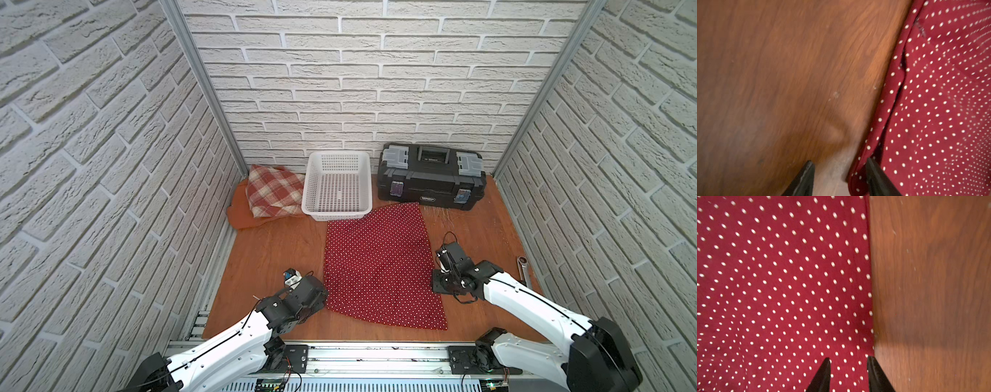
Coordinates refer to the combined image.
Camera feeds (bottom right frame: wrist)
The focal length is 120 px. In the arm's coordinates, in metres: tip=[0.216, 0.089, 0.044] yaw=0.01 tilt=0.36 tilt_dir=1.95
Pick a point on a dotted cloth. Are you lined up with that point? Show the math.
Dotted cloth: at (778, 284)
Going straight down, the gripper lands at: (858, 343)
Offset right in the image ≈ -0.091 m
Offset up in the image ≈ 0.059 m
Image right, in the arm's axes = (cos(yaw), sin(yaw)) = (cos(0.01), sin(0.01)) = (1.000, 0.010)
Image up, in the arm's axes = (-sin(yaw), cos(yaw)) = (-0.010, 1.000)
Move = offset right × image right + offset up × image up = -0.091 × (1.000, 0.010) + 0.059 × (-0.010, 1.000) = (-0.092, 0.058) m
Goal = tip + move = (0.216, 0.089) + (-0.092, 0.058) = (0.124, 0.147) m
Distance to move = √((-0.092)² + 0.058²) = 0.109 m
Lined up (within 0.02 m)? 0.109 ≥ 0.02, so no
